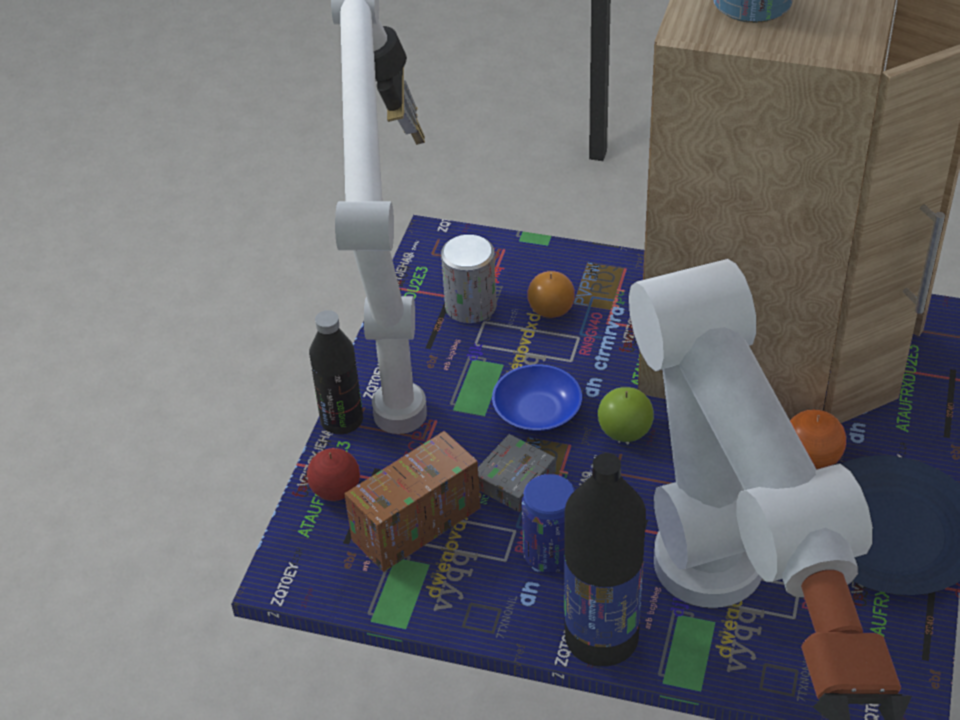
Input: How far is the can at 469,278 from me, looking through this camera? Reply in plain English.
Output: The camera depth at the can at 469,278 is 7 feet.
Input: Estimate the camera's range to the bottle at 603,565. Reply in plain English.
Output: The distance between the lens and the bottle at 603,565 is 6 feet.
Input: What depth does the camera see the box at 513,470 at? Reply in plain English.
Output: From where the picture was taken, the box at 513,470 is about 7 feet away.
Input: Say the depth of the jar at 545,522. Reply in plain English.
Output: From the viewpoint of this photo, the jar at 545,522 is 6 feet away.
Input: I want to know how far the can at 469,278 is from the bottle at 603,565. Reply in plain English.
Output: The 3D distance between the can at 469,278 and the bottle at 603,565 comes to 2 feet.
